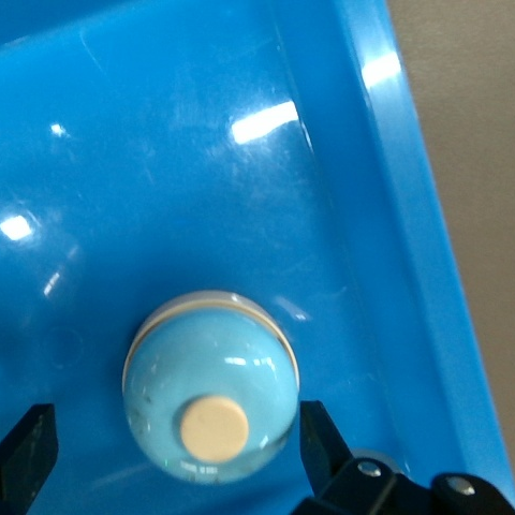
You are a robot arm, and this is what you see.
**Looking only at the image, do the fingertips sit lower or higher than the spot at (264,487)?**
In the image, the fingertips appear higher than the spot at (264,487).

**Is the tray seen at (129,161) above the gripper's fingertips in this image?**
Yes.

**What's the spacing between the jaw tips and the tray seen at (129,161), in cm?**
Looks like 9.8cm.

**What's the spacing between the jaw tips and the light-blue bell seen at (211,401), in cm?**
Looks like 4.4cm.

